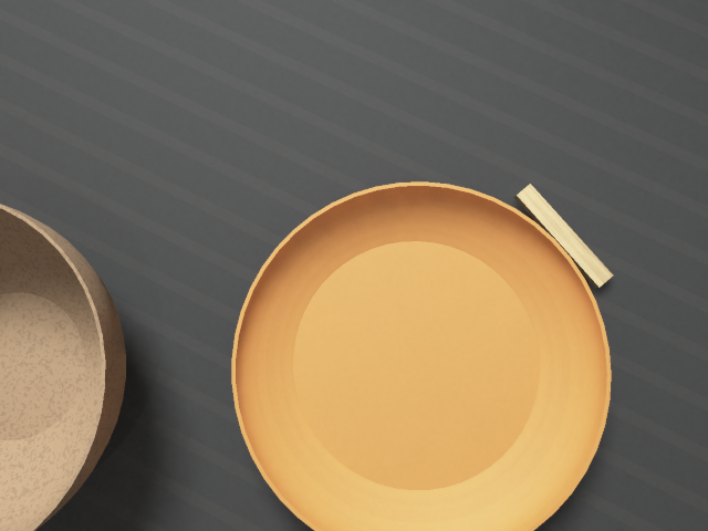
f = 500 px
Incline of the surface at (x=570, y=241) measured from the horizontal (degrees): 0
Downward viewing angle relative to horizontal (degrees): 84
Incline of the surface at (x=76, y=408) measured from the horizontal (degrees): 29
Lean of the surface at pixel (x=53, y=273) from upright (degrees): 55
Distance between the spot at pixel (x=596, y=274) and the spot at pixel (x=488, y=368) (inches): 3.0
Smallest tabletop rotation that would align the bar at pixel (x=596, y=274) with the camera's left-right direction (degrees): 50
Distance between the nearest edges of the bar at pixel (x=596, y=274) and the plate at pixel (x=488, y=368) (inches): 0.6
